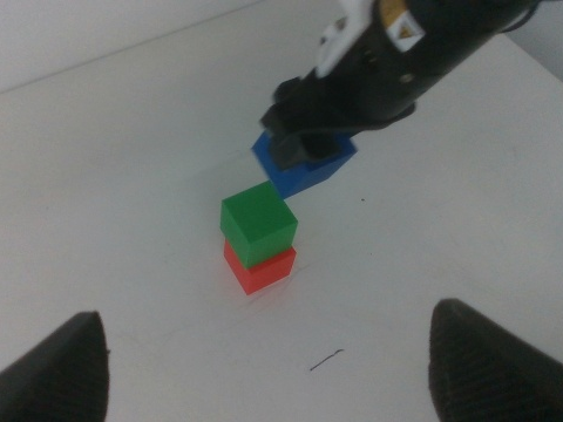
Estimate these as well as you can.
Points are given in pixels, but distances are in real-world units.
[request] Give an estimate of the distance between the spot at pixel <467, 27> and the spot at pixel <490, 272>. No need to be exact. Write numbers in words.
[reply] Three hundred eighty-three millimetres.
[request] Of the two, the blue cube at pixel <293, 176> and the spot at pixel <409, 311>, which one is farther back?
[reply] The spot at pixel <409, 311>.
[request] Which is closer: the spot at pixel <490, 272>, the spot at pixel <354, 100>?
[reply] The spot at pixel <354, 100>.
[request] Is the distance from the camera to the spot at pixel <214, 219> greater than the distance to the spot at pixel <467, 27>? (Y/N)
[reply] Y.
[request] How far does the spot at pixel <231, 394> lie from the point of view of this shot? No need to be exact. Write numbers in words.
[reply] Four hundred seventy-three millimetres.
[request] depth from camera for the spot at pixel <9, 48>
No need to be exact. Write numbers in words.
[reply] Five hundred seventy-five millimetres.
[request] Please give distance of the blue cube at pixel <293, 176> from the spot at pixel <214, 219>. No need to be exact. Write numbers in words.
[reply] Two hundred nineteen millimetres.
